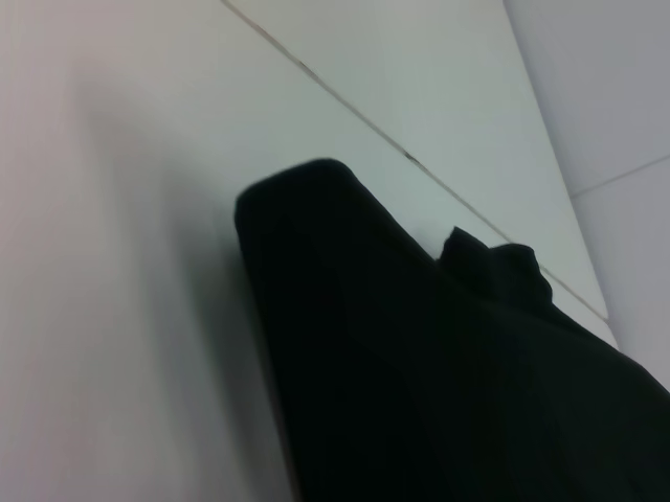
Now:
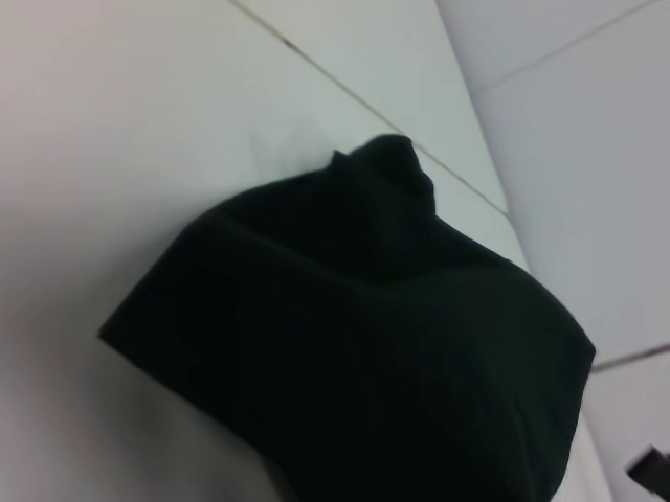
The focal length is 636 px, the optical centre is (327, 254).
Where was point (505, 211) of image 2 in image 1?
[606, 318]
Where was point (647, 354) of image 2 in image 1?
out of view
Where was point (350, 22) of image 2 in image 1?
[460, 133]
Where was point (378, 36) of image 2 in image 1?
[485, 144]
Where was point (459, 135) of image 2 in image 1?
[559, 239]
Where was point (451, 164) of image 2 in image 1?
[552, 269]
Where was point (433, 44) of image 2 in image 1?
[534, 148]
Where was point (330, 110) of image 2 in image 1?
[443, 219]
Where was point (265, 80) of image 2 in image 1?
[389, 193]
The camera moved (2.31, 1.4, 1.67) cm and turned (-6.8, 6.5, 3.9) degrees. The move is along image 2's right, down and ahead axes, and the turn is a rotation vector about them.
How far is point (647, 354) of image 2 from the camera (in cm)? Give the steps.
Same point in image 1: out of view, so can't triangulate
Depth by eye ≈ 65.3 cm
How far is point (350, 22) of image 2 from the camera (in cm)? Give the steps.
Same point in image 1: (460, 133)
Lens distortion: small
Corrected for the turn = (460, 133) rotated by (6.8, -6.5, -3.9) degrees = (378, 49)
Parallax in x = 378 - 350 = 28 px
Pixels from centre = 378 - 327 = 51 px
Depth = (focal length · move right - pixels from centre · move ahead) / parallax = (636 · 2.31 - 51 · 1.67) / 28 = (1469.16 - 85.17) / 28 = 1383.99 / 28 = 49.4 cm
